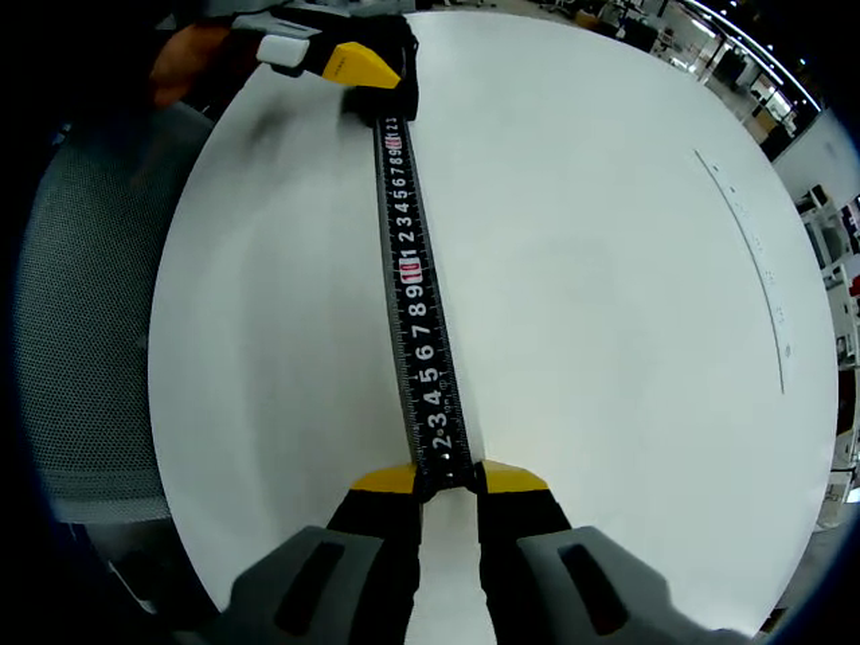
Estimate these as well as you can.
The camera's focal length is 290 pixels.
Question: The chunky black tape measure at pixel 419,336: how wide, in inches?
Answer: around 0.9 in

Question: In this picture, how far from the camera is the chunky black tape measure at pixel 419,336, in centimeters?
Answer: around 11.8 cm

